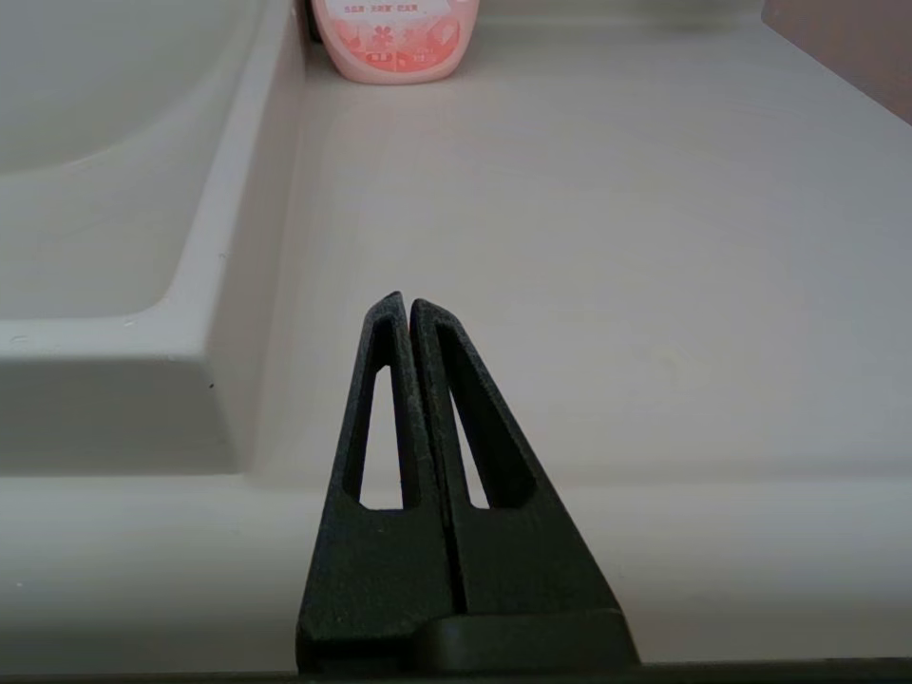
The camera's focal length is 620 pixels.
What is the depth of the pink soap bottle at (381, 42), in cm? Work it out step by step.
Physical size ≈ 9.3 cm
Edge pixels: (323, 42), (468, 42)
Size in the image = 468 - 323 = 145 px
Distance = focal length × physical size / size in the image = 620 × 9.3 / 145 = 39.8 cm
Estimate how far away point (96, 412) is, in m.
0.178
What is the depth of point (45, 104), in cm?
41.2
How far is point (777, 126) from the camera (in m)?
0.357
